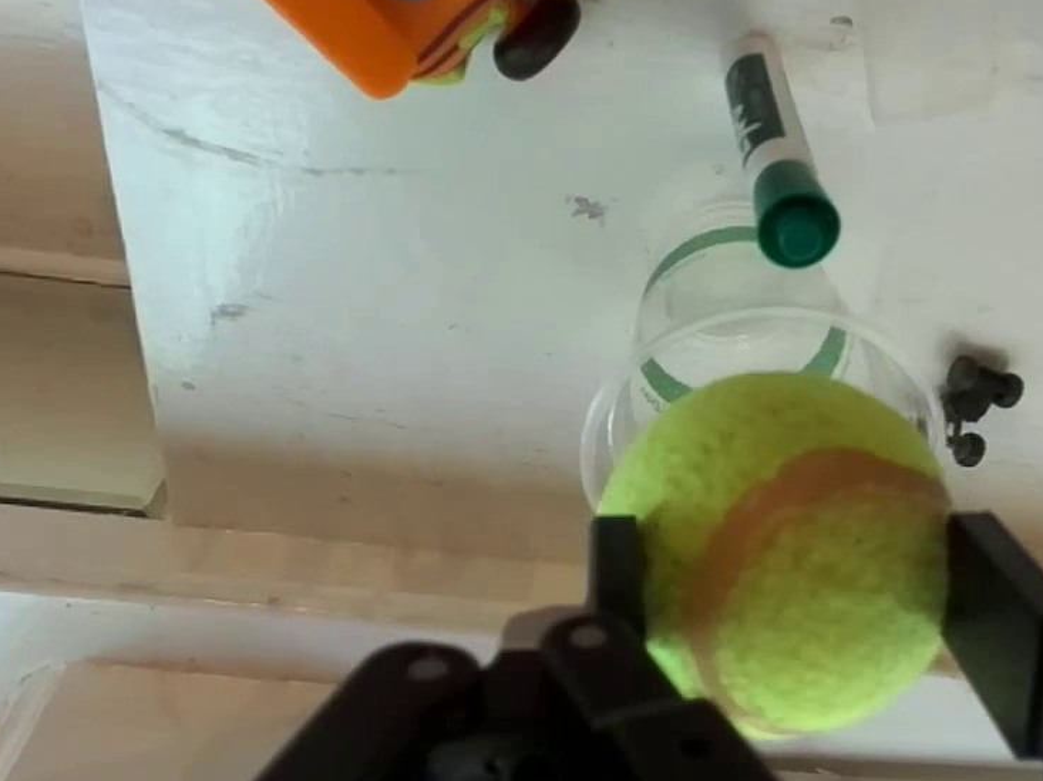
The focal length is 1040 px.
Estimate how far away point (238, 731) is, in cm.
36.1
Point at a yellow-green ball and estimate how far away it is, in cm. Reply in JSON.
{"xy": [776, 480], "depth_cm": 15.6}
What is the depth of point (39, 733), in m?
0.352
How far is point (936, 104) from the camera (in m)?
0.323
